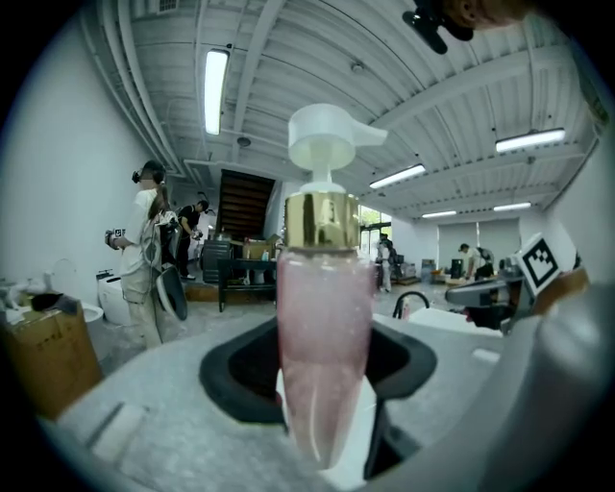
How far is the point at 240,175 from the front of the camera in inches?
111.65

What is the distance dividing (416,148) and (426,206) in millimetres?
3084

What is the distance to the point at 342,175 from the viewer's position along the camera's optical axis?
9.970 feet

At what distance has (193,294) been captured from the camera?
6.365ft

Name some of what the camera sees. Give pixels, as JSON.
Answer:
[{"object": "bottle", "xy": [323, 328]}]

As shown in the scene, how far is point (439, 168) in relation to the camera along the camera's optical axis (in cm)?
215.0

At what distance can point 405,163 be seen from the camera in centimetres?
229.7

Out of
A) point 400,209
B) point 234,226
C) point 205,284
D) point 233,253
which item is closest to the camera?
point 205,284

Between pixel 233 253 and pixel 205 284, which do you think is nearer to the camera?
pixel 205 284

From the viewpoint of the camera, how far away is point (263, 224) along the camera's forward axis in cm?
408.7

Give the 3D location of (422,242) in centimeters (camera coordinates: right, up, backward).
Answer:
(458.4, -1.4, -529.6)

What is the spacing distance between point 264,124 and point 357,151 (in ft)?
5.08

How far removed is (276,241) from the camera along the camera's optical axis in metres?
2.81

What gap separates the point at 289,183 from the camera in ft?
9.95

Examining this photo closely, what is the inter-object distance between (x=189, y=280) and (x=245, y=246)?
4.418 feet

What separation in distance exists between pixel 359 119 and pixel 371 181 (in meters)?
1.81

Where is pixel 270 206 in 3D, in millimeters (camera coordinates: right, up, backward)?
(-1142, 959, -3676)
